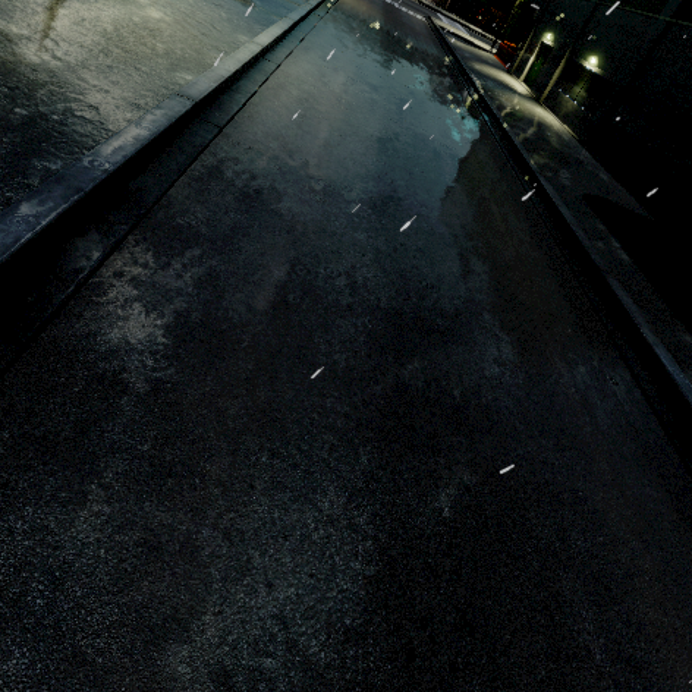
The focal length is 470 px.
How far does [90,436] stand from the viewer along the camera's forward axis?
125 inches

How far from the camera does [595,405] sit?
5.50 meters

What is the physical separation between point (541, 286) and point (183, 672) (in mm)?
6988

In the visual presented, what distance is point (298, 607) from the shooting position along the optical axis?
2.82 metres

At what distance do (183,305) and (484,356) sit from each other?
3.30m

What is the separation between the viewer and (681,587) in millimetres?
3885

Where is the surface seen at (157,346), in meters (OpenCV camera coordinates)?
(-1.48, 0.00, 3.90)

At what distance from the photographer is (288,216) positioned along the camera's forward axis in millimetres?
6186

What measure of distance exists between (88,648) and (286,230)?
4573 millimetres

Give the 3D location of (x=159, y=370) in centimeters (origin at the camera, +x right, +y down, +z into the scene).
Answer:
(-141, 18, 374)

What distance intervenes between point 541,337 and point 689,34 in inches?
685

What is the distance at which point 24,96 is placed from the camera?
21.1 feet

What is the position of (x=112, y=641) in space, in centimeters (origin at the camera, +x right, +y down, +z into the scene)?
(-114, 146, 245)

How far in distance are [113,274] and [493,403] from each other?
12.6 feet

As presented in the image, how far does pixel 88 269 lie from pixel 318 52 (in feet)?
42.4

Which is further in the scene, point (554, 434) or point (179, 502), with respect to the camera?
point (554, 434)

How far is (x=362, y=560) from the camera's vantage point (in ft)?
10.3

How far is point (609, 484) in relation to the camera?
178 inches

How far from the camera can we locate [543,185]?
37.4 feet

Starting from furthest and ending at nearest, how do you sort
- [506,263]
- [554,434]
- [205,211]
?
[506,263], [205,211], [554,434]

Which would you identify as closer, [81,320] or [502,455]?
[81,320]

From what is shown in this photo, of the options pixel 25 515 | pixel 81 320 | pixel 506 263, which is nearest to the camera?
pixel 25 515
